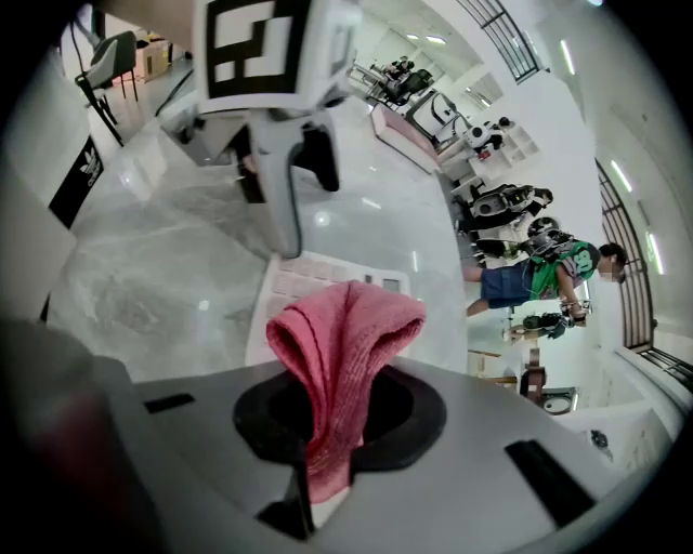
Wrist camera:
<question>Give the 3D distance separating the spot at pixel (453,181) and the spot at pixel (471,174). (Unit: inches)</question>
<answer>Approximately 17.3 in.</answer>
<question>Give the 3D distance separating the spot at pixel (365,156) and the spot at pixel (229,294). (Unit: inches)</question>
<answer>Approximately 12.9 in.</answer>
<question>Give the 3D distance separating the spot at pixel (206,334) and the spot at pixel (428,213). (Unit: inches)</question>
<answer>Approximately 17.1 in.</answer>
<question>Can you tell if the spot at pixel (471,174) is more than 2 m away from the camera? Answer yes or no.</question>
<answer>yes</answer>
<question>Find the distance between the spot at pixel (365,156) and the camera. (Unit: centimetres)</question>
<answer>It's about 28.4 cm away.</answer>
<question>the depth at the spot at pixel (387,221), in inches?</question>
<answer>Maybe 10.2 in.</answer>
